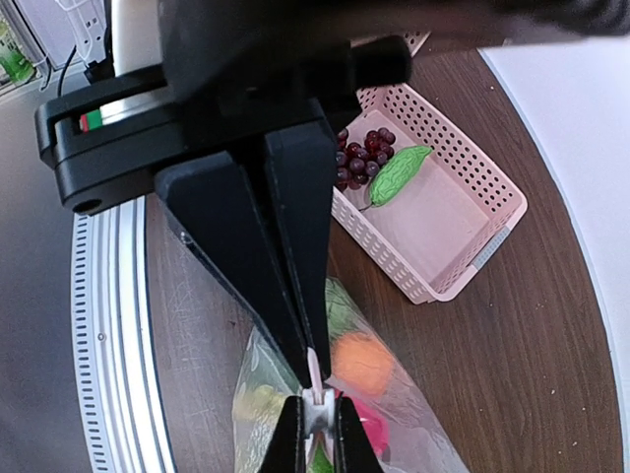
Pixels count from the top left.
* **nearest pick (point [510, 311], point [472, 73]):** Point [510, 311]
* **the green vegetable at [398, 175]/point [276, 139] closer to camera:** Point [276, 139]
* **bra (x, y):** Not in the image
